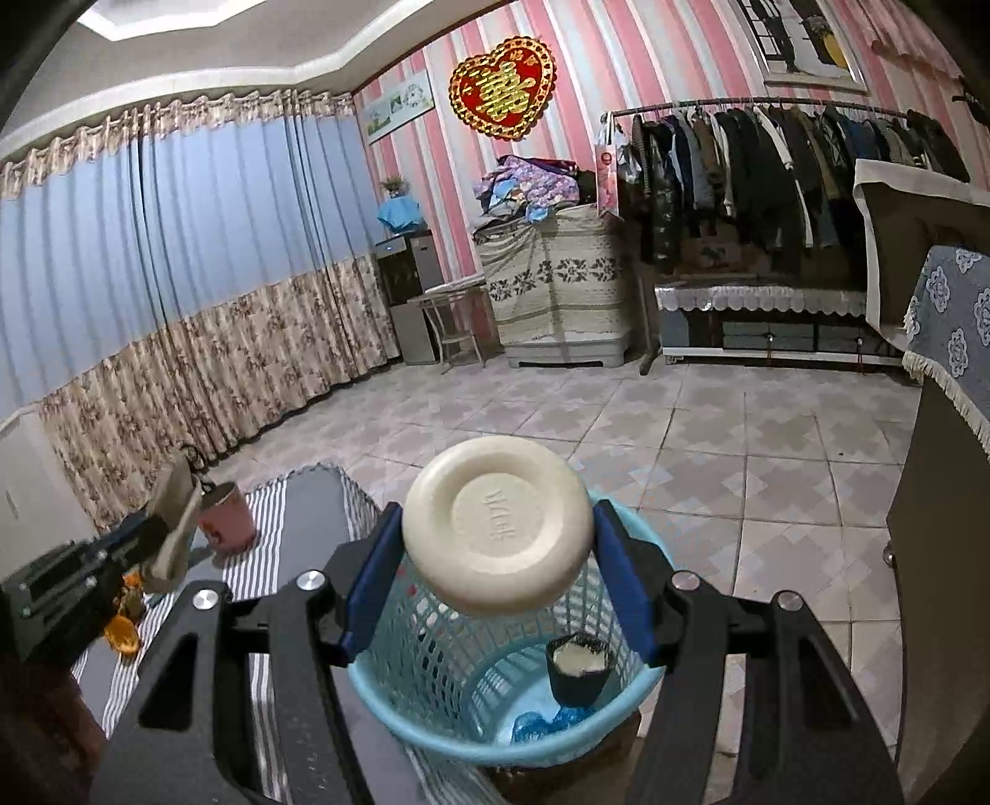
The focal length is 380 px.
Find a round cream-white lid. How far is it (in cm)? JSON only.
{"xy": [496, 515], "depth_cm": 10.7}
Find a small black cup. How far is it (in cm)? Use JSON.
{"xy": [572, 691], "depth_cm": 30.2}
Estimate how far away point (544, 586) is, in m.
0.095
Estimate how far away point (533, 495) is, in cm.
11.1
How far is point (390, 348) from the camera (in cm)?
305.0
